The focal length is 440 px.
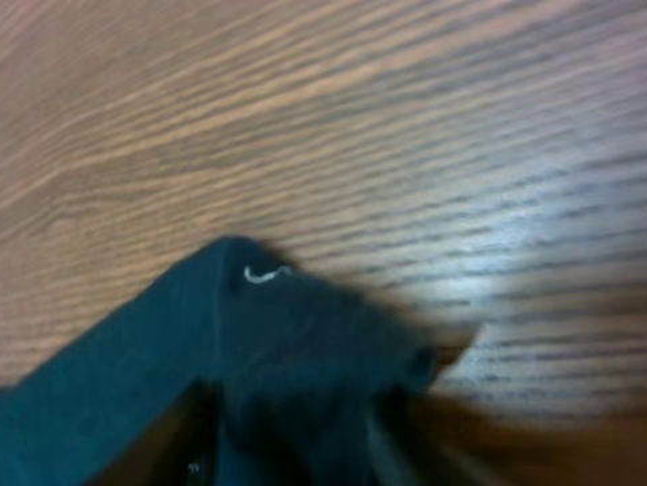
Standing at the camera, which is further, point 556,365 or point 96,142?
point 96,142

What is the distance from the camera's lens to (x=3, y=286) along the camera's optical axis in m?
0.180

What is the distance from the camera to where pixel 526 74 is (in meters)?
0.100

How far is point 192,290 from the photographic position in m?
0.125

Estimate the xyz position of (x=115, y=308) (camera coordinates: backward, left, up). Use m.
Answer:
(-0.146, 0.073, -0.023)

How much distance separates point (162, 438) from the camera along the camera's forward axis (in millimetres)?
64

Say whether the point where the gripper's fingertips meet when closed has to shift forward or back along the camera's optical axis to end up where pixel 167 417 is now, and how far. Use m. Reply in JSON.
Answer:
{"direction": "back", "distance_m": 0.024}

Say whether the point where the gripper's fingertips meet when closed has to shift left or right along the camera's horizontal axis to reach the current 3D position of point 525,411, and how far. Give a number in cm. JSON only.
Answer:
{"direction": "right", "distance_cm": 4.9}

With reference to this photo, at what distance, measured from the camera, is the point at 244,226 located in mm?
128

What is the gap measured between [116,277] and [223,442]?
7.4cm

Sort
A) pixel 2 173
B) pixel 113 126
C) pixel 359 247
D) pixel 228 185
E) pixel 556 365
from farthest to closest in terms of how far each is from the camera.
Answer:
pixel 2 173 → pixel 113 126 → pixel 228 185 → pixel 359 247 → pixel 556 365

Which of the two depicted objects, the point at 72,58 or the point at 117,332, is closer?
the point at 117,332

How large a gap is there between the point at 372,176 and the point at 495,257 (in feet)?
0.115

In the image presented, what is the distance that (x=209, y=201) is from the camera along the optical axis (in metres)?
0.135

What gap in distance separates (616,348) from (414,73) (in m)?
0.074

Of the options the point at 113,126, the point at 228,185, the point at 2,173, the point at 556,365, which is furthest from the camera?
the point at 2,173

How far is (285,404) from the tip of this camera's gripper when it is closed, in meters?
0.010

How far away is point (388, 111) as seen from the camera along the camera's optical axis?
0.371ft

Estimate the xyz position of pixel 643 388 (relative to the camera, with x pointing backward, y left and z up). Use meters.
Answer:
(-0.084, -0.057, -0.026)

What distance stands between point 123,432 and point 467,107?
13.3 cm

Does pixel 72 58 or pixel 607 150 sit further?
pixel 72 58

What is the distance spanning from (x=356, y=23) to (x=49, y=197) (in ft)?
0.465

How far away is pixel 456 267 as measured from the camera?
0.331 feet

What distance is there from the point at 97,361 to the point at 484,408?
0.117m

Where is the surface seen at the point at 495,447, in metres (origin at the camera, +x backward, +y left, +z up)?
(-0.093, -0.035, -0.042)

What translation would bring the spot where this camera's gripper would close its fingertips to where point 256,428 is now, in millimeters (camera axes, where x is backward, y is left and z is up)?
(-11, 7, -11)

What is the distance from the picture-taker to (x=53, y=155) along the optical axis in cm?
17.7
